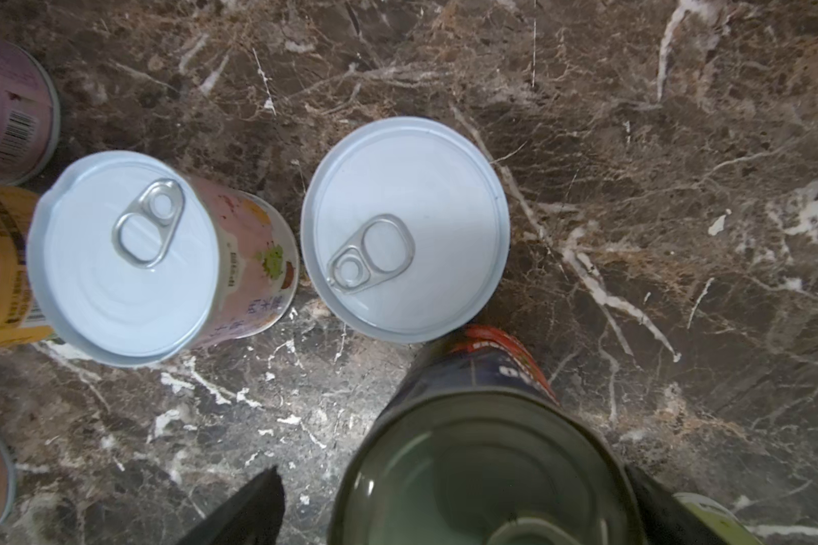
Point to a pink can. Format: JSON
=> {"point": [126, 254]}
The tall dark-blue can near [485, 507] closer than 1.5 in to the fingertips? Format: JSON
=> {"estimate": true}
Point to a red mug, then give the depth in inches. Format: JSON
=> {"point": null, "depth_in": null}
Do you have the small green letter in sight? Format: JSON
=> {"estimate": false}
